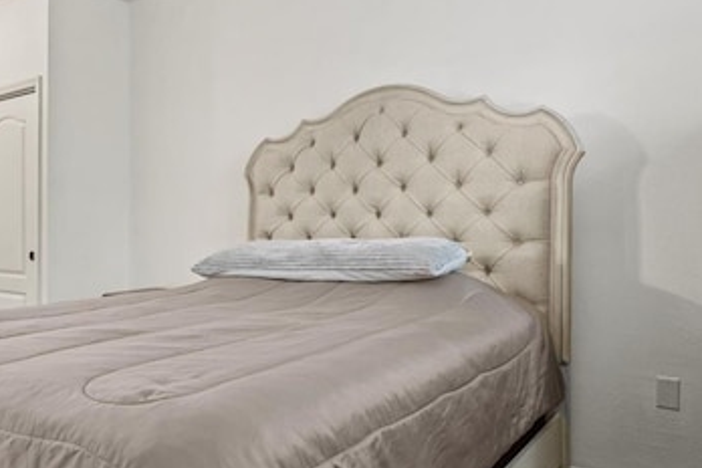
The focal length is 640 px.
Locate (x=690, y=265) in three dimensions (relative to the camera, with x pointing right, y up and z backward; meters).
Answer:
(1.15, -0.11, -2.42)

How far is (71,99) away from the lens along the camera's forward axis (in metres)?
3.65

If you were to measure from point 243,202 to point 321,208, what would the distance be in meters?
0.68

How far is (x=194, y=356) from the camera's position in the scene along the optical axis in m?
1.23

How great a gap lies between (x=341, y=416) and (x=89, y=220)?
10.3ft

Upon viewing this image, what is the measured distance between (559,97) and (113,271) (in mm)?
2717

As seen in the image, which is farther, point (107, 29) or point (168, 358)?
point (107, 29)

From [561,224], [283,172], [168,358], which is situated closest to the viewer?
[168,358]

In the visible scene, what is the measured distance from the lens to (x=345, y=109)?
118 inches

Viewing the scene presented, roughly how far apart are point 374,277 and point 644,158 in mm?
1058

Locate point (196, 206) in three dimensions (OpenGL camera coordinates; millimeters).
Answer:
(-917, 161, -3689)

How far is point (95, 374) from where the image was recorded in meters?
1.05

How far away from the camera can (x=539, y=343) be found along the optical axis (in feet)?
7.10

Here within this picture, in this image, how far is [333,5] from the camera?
3.21m

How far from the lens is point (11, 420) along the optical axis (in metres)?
0.90

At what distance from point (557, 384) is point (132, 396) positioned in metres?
1.72

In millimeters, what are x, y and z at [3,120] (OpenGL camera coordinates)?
(-2227, 734, -3829)

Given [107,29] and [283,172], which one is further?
[107,29]

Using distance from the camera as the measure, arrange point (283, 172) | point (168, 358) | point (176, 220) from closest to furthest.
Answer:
point (168, 358), point (283, 172), point (176, 220)

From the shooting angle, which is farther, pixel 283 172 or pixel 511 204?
pixel 283 172

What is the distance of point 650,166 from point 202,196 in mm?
2252

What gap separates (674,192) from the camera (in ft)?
8.00

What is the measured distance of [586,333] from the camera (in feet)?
8.49
